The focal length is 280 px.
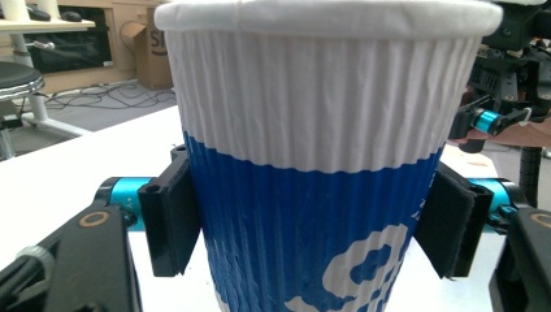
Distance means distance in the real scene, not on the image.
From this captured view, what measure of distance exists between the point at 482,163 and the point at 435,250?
51.1 cm

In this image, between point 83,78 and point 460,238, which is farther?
point 83,78

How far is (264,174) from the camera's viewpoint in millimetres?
60

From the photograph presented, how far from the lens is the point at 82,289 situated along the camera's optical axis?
0.050 meters

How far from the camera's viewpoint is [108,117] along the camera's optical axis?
1909 millimetres

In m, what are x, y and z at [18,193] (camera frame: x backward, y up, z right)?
(-0.282, -0.037, -0.259)

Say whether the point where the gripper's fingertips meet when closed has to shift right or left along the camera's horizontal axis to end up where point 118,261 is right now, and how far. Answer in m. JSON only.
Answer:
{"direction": "left", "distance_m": 0.041}

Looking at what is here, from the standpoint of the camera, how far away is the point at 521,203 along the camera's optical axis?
79mm

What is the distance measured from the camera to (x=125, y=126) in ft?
1.430

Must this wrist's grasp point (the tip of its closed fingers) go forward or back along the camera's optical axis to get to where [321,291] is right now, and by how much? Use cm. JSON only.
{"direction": "back", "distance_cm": 4.0}

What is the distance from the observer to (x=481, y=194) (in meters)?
0.075

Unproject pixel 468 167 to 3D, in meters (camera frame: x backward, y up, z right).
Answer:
(-0.465, -0.018, 0.320)

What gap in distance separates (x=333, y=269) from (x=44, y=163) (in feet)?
1.271

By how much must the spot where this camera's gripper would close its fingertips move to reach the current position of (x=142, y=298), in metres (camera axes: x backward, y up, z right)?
(-0.091, -0.096, -0.107)

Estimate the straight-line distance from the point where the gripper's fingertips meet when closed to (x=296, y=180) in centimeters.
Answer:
5.5

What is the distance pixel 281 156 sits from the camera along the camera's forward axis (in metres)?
0.057

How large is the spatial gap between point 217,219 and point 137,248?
8.01 inches

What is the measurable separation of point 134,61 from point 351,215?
2.995m

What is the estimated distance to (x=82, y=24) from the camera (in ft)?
4.193

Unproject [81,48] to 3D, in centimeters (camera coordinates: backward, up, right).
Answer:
(-224.7, 86.3, -156.2)

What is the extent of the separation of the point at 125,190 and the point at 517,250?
102 mm

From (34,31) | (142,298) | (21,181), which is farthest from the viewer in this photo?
(34,31)

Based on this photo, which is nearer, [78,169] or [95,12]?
[78,169]

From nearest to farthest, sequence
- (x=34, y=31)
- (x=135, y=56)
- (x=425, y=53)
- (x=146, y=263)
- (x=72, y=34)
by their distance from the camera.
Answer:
(x=425, y=53) → (x=146, y=263) → (x=34, y=31) → (x=72, y=34) → (x=135, y=56)

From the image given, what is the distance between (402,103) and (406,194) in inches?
0.93

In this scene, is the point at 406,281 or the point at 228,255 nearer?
the point at 228,255

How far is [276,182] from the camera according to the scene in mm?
60
